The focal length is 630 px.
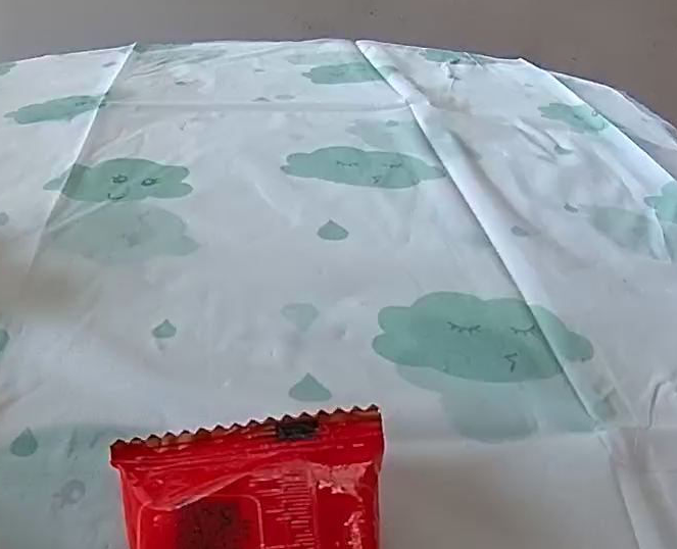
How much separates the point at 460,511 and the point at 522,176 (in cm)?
20.7

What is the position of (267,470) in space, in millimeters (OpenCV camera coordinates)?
(-14, 40, 123)

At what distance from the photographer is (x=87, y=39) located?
103.0cm

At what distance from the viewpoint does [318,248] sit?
0.228 m

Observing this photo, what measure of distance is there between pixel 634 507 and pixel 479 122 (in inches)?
10.23

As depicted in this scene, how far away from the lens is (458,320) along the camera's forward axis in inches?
7.95

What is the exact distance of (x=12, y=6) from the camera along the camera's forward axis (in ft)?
3.180

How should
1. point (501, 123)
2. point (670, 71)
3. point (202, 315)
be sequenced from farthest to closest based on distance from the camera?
1. point (670, 71)
2. point (501, 123)
3. point (202, 315)

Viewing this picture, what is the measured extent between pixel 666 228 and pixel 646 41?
1.060 m

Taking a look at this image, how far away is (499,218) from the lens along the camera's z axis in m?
0.264

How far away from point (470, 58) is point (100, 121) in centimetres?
30.5

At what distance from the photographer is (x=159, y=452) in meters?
0.128

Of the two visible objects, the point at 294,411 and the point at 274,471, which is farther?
the point at 294,411

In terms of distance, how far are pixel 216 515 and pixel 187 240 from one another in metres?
0.132

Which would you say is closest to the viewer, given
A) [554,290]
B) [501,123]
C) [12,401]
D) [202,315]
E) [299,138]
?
[12,401]

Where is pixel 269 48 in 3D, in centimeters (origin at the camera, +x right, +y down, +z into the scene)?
(-4.7, -17.7, 46.4)

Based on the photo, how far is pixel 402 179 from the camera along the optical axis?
0.283 m

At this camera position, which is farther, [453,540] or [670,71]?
[670,71]

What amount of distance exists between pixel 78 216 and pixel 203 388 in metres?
0.112

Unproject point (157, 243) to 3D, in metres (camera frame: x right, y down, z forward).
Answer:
(-0.065, -0.013, 0.224)

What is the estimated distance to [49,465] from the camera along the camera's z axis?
0.139m

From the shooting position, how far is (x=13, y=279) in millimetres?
202
